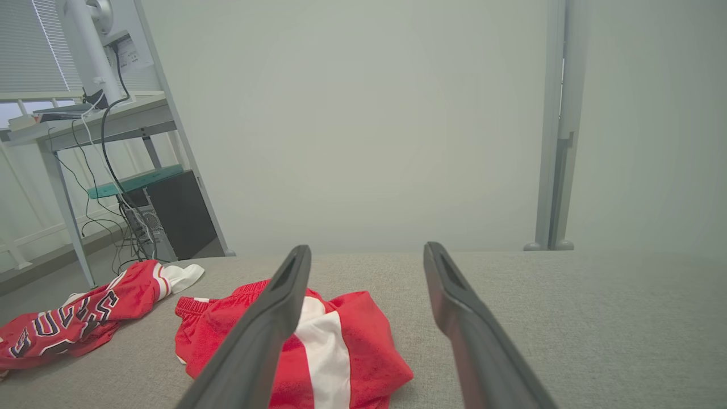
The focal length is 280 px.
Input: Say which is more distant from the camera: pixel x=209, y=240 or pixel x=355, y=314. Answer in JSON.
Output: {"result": "pixel x=209, y=240"}
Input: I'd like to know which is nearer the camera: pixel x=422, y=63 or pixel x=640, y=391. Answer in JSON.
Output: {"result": "pixel x=640, y=391"}
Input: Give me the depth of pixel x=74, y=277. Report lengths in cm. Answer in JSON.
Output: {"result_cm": 171.0}
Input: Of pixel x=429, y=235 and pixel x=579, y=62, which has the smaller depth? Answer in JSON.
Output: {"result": "pixel x=579, y=62"}
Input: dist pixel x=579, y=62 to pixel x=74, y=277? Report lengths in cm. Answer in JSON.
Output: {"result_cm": 261.2}
